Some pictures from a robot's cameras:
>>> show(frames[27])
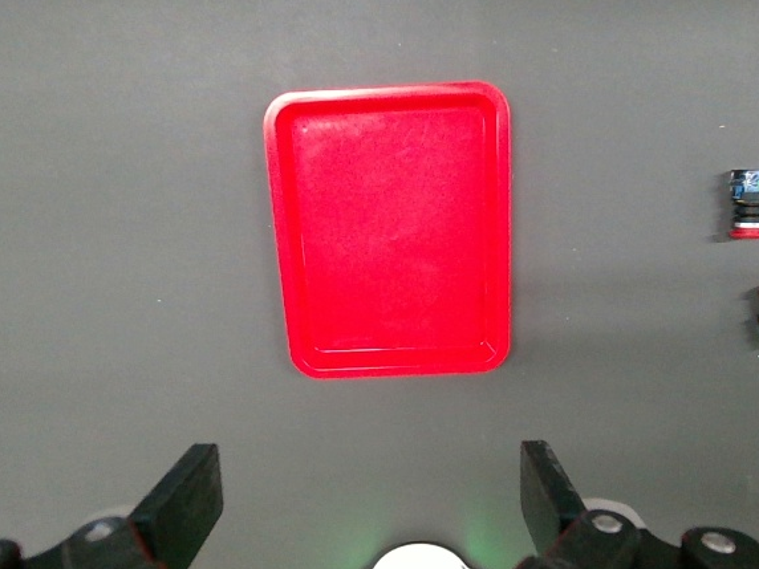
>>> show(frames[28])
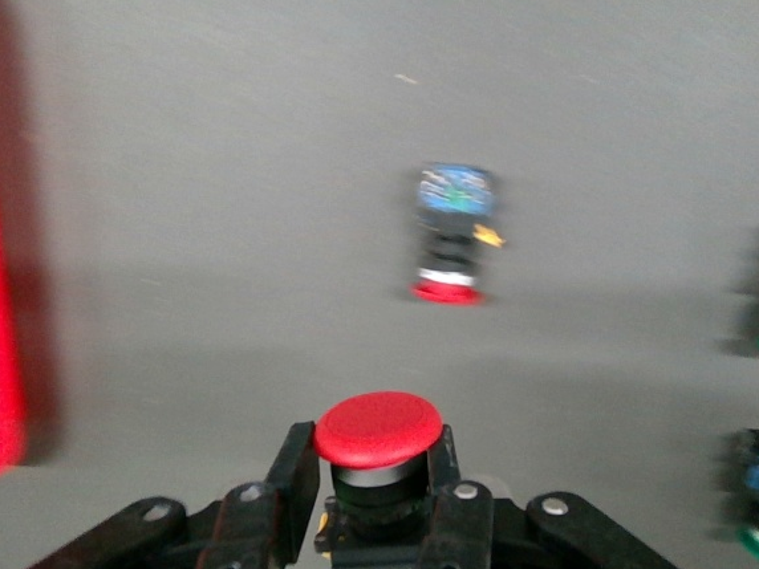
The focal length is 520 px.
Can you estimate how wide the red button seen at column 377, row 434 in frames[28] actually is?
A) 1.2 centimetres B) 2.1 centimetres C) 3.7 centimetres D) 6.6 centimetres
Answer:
C) 3.7 centimetres
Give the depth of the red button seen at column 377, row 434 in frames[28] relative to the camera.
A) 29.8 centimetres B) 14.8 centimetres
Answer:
B) 14.8 centimetres
